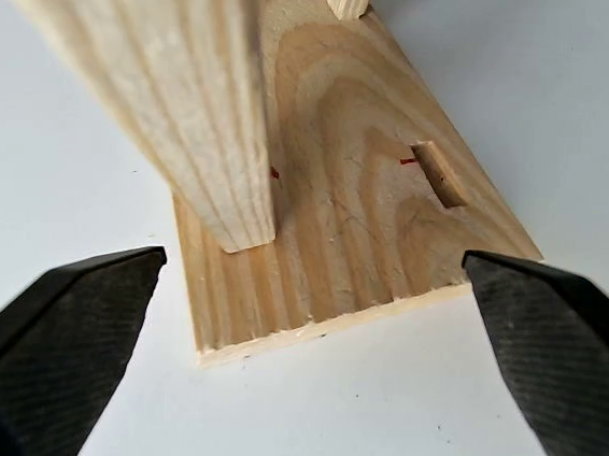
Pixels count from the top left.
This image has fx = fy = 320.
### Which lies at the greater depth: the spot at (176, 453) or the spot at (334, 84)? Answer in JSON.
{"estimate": "spot at (334, 84)"}

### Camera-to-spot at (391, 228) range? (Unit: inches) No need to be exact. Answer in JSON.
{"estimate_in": 5}

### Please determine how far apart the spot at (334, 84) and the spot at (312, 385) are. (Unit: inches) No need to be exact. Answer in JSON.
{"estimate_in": 6}

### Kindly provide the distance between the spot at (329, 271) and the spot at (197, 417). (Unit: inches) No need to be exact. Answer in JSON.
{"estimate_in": 3}

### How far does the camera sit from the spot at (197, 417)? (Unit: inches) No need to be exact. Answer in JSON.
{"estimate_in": 5}

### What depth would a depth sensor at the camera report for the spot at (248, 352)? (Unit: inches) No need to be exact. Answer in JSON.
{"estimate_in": 5}

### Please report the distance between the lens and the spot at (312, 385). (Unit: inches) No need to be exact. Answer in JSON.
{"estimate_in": 5}

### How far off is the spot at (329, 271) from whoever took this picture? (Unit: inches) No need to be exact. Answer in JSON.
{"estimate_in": 5}

